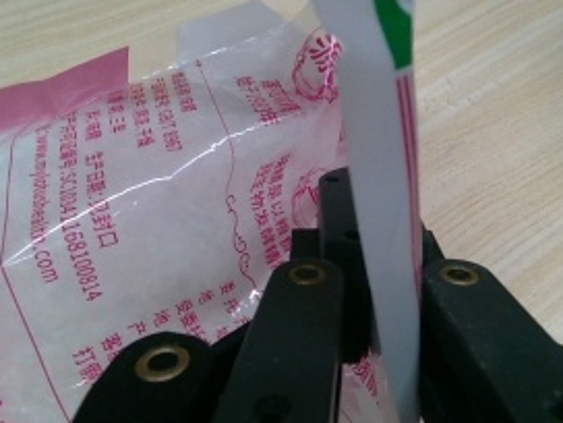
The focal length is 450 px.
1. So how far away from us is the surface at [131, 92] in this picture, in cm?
15.1
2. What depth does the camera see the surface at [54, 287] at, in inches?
4.9
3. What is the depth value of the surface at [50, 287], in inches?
4.9
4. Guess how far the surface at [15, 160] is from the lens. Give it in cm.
14.0
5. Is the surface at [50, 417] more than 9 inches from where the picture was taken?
No
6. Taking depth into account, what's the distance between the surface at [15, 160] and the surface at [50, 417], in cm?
7.3
